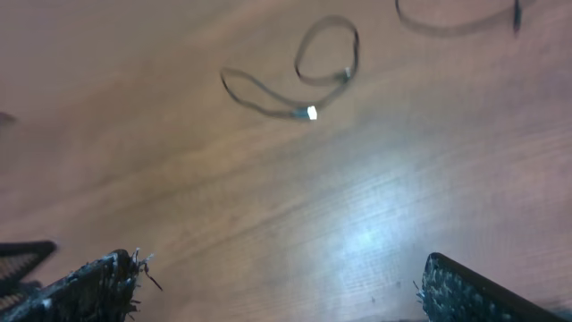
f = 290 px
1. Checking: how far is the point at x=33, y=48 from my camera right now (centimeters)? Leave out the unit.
75.1
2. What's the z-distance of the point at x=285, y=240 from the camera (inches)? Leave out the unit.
17.8
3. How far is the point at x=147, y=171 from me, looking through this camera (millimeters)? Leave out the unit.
629
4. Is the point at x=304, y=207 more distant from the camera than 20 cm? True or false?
true
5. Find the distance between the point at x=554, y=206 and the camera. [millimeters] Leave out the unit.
342
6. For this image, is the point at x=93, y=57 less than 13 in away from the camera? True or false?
false
